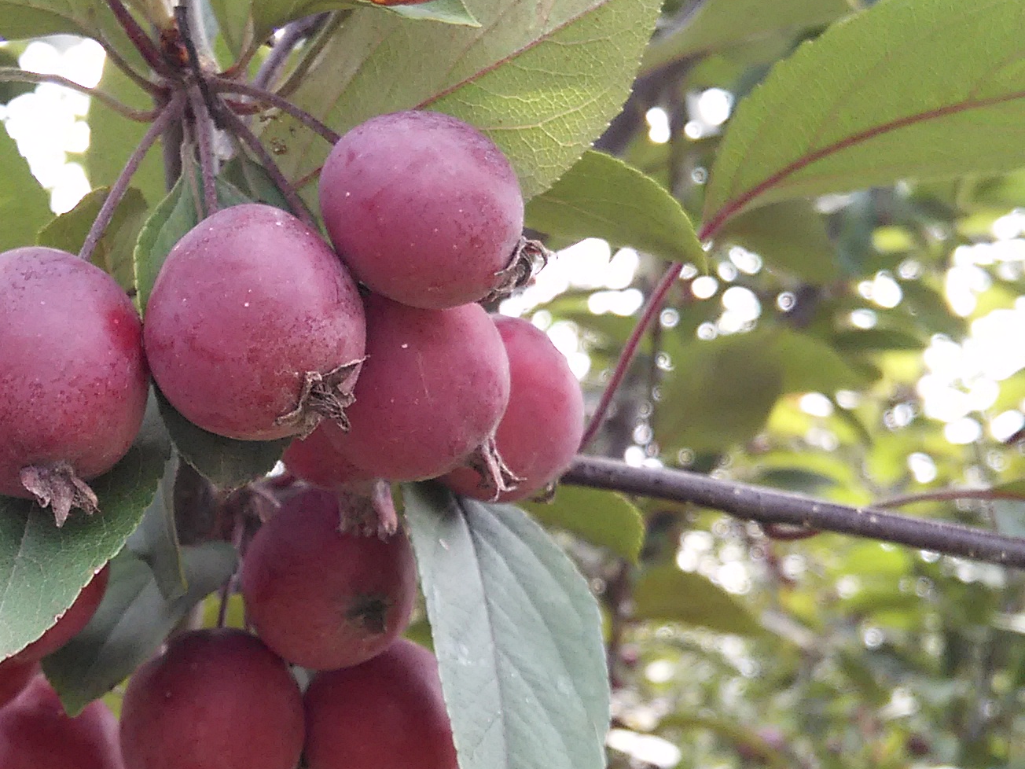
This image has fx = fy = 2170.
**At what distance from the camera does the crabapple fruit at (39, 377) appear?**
around 217mm

